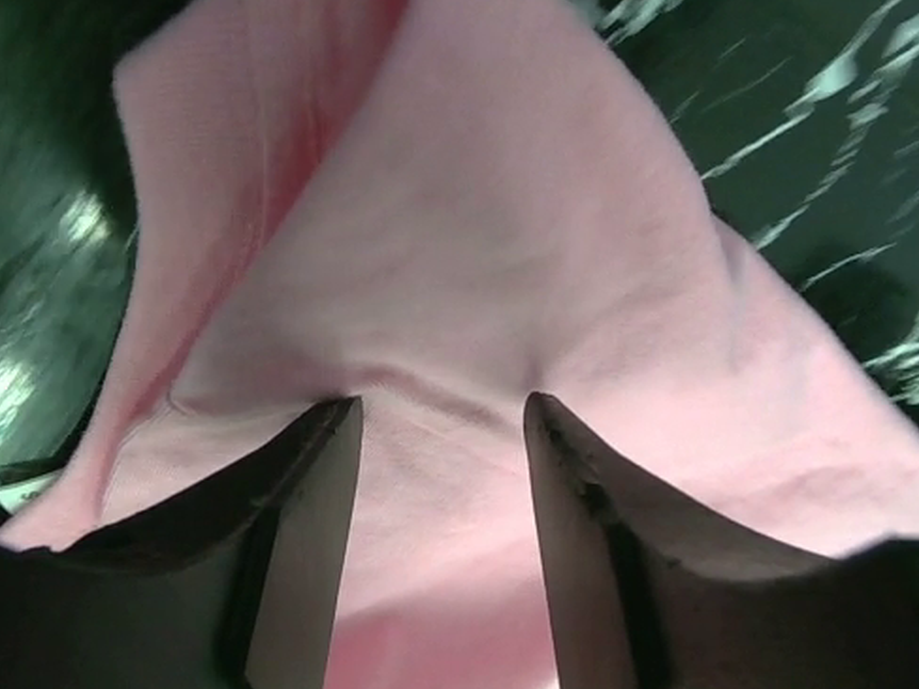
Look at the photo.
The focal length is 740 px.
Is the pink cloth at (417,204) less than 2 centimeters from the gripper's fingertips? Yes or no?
No.
